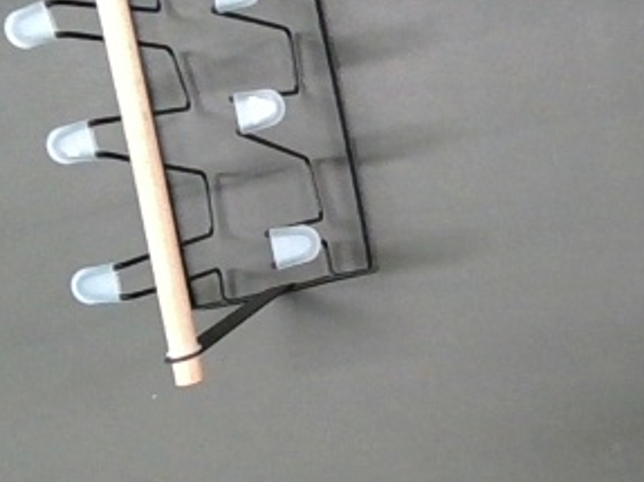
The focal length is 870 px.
Where along the depth axis is the surface at (492,436), counting from the camera, in centimeters? -> 60
Tell which is farther away: the surface at (142,99) or the holder located at (189,135). -> holder located at (189,135)
For this image, determine the depth of the surface at (589,32). Measure in centimeters. -> 55
How far is the surface at (50,32) from me, looking through this camera, in centimeters? -> 47
Would the surface at (566,276) be more than 40 cm from the camera in this shot? True or false? -> True
Is the camera more than 40 cm away from the surface at (490,397)? True or false? -> True
I'd like the distance from the camera to the surface at (259,411). Measure in centimeters. -> 63
